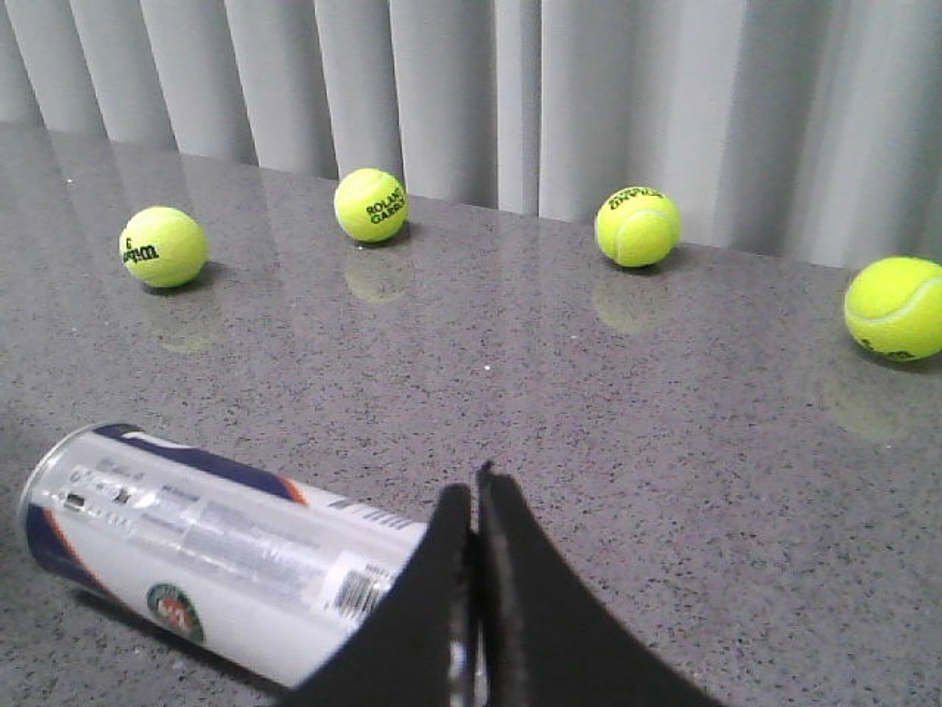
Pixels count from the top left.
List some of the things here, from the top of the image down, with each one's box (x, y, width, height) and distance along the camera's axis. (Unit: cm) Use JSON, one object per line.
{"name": "yellow tennis ball", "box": [334, 168, 75, 75], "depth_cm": 66.0}
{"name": "yellow tennis ball", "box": [595, 187, 85, 80], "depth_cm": 58.2}
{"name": "yellow tennis ball", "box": [119, 206, 89, 81], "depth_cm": 58.9}
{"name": "yellow tennis ball", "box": [843, 256, 99, 105], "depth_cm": 46.5}
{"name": "white cylindrical can", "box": [18, 424, 407, 262], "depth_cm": 27.8}

